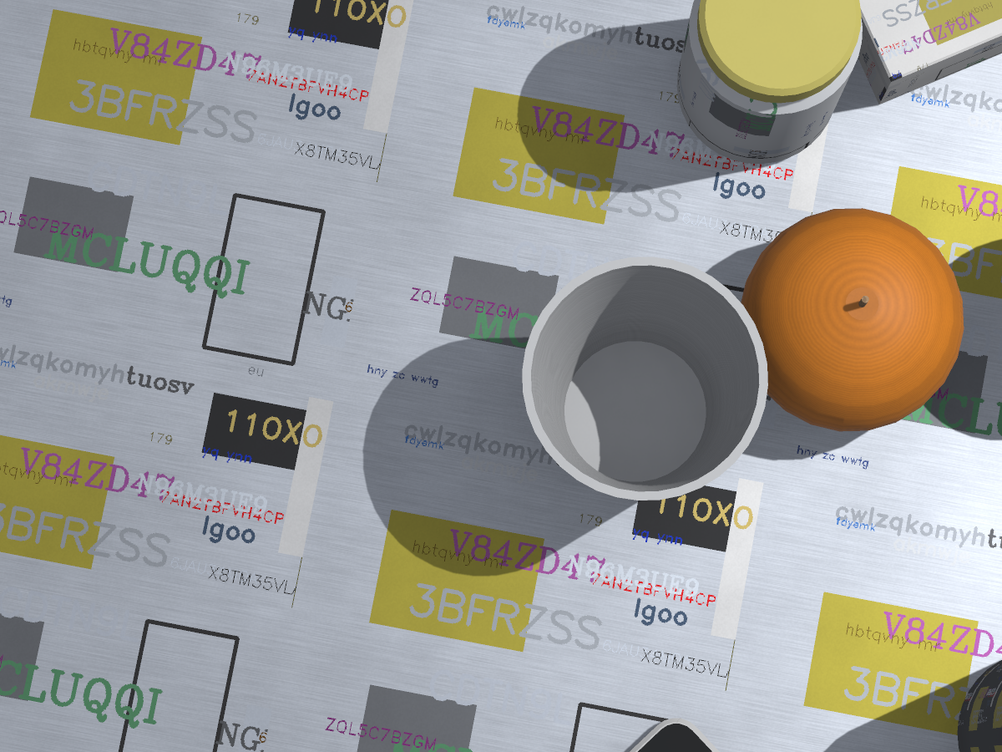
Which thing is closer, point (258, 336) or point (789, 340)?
point (789, 340)

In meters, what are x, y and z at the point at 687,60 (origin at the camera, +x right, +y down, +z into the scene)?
(0.066, -0.111, 1.072)

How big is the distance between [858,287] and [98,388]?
0.286m

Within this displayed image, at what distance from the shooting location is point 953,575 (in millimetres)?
1117

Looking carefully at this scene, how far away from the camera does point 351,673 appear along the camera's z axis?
1.114m

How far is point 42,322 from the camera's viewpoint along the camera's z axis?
1133 millimetres

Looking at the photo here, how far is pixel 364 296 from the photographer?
1.133m

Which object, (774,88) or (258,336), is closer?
(774,88)

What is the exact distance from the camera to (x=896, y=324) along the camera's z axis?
41.60 inches

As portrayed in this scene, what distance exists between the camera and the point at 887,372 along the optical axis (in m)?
1.059

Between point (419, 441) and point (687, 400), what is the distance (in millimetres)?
100

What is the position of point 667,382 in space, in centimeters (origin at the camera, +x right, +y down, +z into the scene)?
(6.2, 0.2, 112.4)

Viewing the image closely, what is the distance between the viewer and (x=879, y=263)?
106.0 centimetres

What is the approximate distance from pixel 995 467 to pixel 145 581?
1.039ft

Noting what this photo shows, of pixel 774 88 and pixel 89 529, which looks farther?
pixel 89 529

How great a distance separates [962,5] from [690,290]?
15.7 cm

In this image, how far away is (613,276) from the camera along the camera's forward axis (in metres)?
1.043

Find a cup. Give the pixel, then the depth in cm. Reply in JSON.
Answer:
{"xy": [645, 378], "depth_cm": 112.4}
